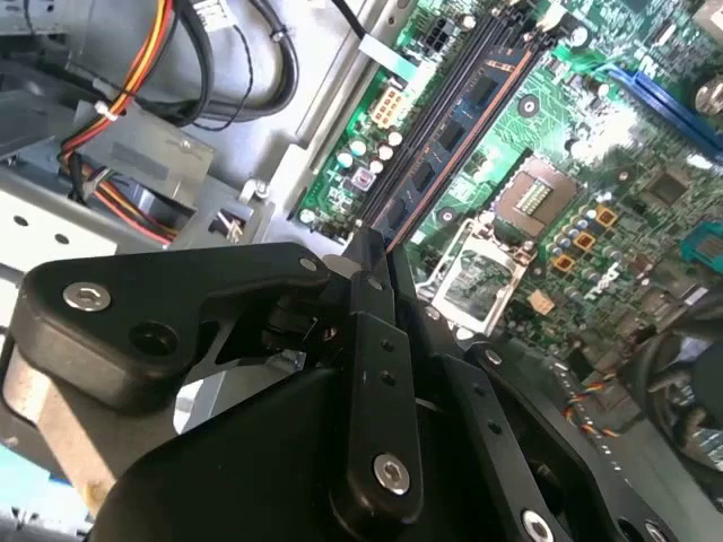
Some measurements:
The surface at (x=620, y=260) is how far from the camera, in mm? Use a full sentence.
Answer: From the viewpoint of this photo, the surface at (x=620, y=260) is 289 millimetres away.
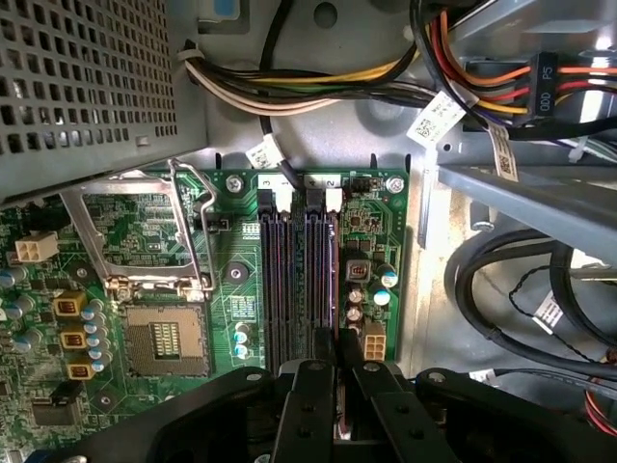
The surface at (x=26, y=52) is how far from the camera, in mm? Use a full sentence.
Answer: From the viewpoint of this photo, the surface at (x=26, y=52) is 62 millimetres away.
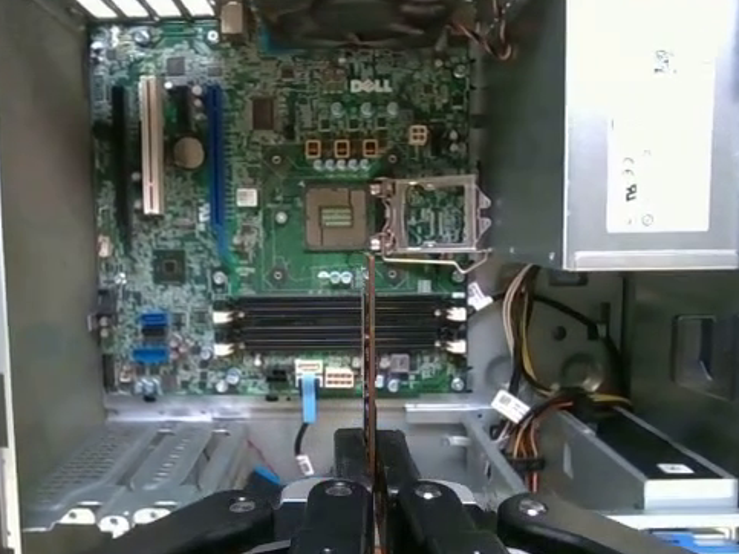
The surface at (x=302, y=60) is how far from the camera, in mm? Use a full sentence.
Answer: From the viewpoint of this photo, the surface at (x=302, y=60) is 387 millimetres away.
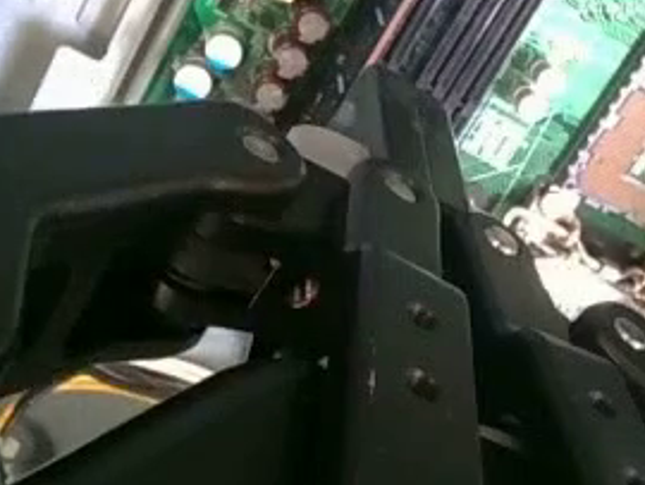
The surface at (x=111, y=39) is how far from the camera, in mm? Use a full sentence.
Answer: From the viewpoint of this photo, the surface at (x=111, y=39) is 219 millimetres away.
